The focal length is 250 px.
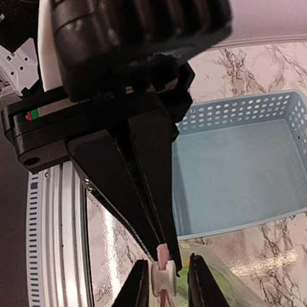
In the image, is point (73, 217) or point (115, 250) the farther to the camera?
point (73, 217)

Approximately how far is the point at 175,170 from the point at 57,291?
0.313 meters

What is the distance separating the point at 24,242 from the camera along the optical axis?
0.421 metres

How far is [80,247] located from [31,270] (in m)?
0.120

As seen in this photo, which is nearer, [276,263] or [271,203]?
[276,263]

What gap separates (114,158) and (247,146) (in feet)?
1.248

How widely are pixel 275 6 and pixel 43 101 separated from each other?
26.58 inches

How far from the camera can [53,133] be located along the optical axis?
99mm

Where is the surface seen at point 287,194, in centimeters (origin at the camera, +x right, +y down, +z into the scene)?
(23.3, 7.3, 38.1)

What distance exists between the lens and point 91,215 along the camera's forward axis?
0.428 metres

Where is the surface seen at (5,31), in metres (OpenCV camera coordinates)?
(-0.116, -0.094, 0.151)

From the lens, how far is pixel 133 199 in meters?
0.107

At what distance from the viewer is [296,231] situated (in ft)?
1.157

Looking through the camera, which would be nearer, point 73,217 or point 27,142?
point 27,142

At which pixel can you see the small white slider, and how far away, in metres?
(163, 275), 0.107 metres

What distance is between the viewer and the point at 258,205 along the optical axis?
0.384 meters

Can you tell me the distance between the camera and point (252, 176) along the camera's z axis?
1.337ft

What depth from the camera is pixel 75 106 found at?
0.339 ft
